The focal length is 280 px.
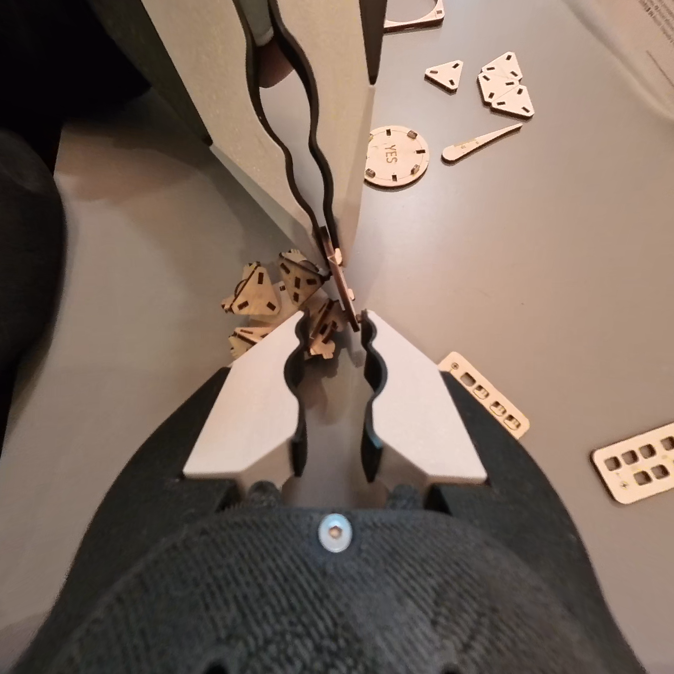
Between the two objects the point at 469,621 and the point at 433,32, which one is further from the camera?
the point at 433,32

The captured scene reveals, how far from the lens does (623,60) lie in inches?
8.18

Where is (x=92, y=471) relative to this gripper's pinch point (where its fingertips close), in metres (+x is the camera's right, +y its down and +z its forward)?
(-0.140, 0.092, 0.010)

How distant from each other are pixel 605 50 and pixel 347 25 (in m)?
0.262

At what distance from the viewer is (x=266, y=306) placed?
0.514ft

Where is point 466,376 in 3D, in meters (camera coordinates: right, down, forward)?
(0.073, 0.022, 0.160)

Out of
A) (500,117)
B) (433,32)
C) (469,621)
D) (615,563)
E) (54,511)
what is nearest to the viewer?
(469,621)

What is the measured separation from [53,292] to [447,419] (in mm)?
260

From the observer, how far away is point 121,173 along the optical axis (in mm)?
220

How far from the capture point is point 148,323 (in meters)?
0.184

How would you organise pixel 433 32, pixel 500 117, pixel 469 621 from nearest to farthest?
1. pixel 469 621
2. pixel 500 117
3. pixel 433 32

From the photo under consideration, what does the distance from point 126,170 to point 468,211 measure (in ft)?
0.844

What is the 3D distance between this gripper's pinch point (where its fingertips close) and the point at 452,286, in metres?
0.076

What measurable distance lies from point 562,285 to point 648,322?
0.047 meters

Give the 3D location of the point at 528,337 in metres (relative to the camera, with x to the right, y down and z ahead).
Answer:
(0.110, 0.001, 0.163)

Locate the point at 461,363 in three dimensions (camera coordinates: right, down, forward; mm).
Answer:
(70, 15, 159)

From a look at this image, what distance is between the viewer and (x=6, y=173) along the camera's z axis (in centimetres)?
17.3

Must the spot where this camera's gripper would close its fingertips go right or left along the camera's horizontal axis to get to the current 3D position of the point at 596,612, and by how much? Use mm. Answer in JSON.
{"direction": "right", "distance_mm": 41}

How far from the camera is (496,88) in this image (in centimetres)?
20.8

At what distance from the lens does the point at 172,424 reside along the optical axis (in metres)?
0.074

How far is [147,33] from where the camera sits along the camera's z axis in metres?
0.085

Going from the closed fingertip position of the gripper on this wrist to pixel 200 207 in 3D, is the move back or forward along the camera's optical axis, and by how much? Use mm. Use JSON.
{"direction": "forward", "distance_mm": 53}

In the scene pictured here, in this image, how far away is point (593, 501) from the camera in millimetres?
139

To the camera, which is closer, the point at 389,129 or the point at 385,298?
the point at 385,298

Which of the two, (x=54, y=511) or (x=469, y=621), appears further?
(x=54, y=511)

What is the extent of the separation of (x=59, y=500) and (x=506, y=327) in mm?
274

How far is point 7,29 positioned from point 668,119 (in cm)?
44.8
